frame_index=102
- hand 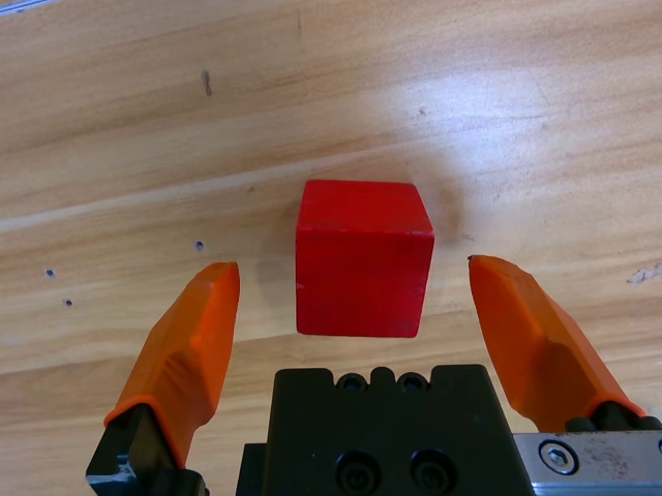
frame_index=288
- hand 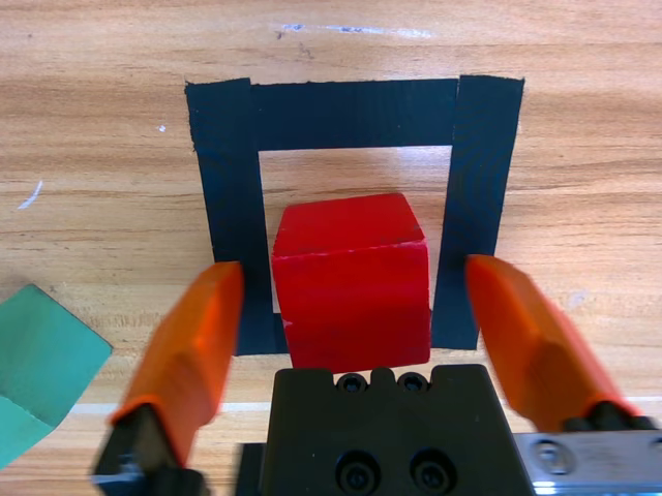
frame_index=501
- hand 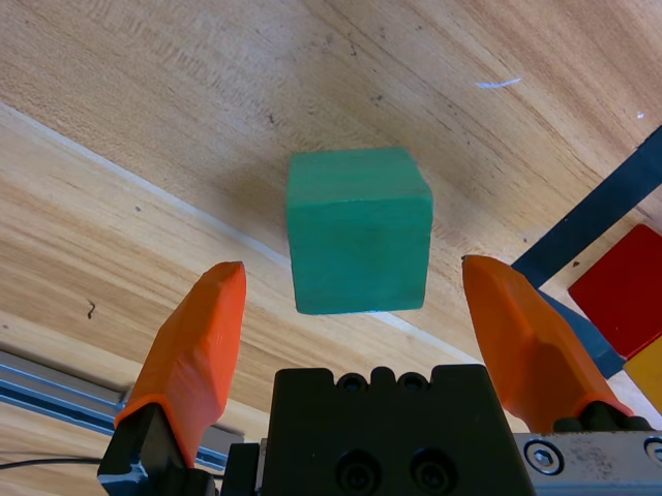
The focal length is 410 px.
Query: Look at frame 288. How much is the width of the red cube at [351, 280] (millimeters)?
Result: 39
